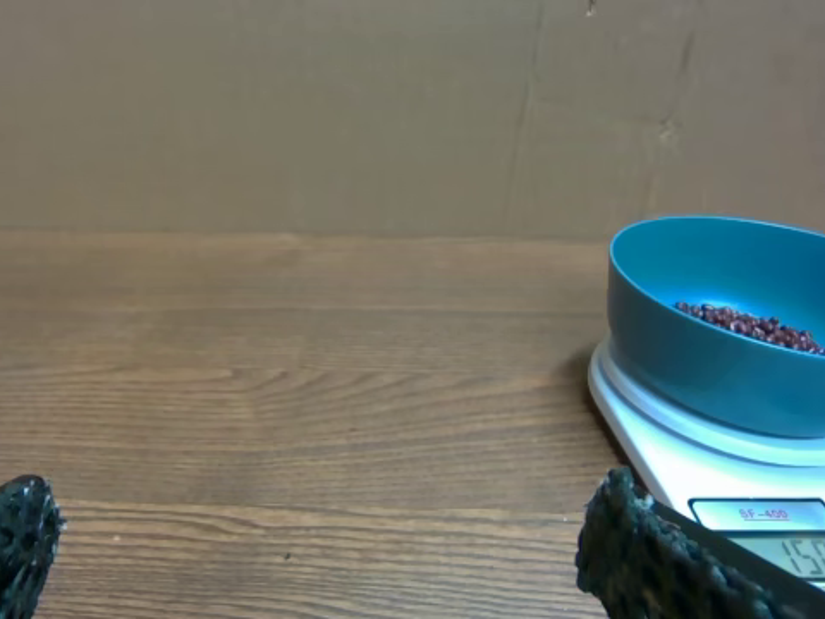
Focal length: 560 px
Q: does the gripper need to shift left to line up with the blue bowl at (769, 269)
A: no
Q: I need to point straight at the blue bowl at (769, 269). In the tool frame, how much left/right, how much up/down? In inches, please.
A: Go 11.4 inches right and 2.5 inches down.
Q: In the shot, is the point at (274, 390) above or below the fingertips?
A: In the shot, the point at (274, 390) is above the fingertips.
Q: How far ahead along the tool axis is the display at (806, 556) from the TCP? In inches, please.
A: 4.1 inches along the approach axis.
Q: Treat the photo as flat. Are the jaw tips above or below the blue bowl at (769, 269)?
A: The jaw tips appear below the blue bowl at (769, 269) in the photo.
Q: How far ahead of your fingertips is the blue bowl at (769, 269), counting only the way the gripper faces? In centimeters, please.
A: Something like 26.9 centimeters.
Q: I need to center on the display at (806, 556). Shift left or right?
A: For the display at (806, 556), it's right.
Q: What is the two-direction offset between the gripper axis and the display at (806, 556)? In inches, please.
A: It's 8.5 inches right and 5.4 inches down in the gripper's frame.
